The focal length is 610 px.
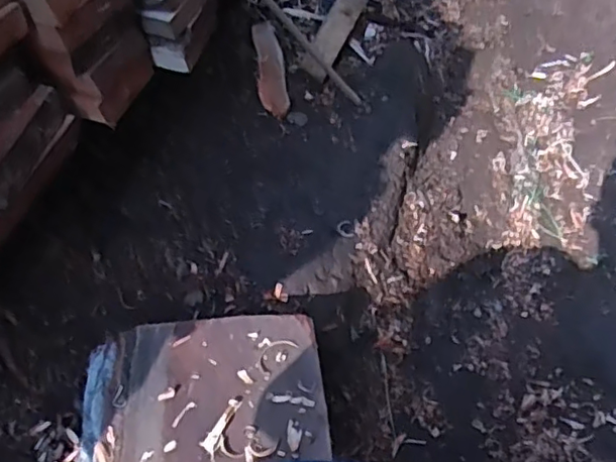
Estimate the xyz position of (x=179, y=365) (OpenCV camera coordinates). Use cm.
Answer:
(-16.8, 17.6, 79.1)

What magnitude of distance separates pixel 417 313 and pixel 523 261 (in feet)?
0.719

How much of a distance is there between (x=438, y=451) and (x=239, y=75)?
0.766 metres

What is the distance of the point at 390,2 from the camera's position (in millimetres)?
1381

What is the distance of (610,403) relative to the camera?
873mm

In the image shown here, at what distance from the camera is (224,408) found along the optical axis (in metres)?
0.764

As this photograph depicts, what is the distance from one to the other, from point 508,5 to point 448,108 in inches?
15.02

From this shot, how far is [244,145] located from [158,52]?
0.904 feet

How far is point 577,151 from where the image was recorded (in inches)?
45.60

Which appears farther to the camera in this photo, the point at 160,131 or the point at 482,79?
the point at 482,79

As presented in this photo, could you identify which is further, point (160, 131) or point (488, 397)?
point (160, 131)

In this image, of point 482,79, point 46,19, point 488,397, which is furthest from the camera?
point 482,79

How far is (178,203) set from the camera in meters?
1.031

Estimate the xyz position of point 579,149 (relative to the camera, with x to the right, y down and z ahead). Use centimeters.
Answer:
(51.8, -15.5, 115.9)

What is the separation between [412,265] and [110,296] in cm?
51.1

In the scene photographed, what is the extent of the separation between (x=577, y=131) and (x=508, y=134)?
12.8cm

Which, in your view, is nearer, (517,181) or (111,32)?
(111,32)

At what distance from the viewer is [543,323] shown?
999 millimetres

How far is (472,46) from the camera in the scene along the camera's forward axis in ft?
4.586

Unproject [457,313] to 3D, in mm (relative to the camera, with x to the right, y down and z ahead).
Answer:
(258, 142, 1044)

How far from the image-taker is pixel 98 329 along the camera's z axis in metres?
0.913

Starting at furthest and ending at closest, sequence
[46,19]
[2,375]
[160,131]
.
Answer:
[160,131], [2,375], [46,19]

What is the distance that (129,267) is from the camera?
96.8cm
